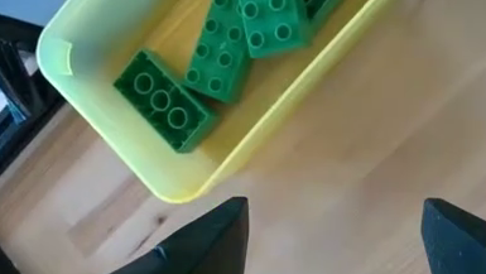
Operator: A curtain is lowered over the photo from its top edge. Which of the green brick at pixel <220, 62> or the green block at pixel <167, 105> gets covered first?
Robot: The green brick.
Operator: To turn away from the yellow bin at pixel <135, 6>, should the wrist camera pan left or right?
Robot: Right.
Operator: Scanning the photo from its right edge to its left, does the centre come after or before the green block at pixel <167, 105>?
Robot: Before.
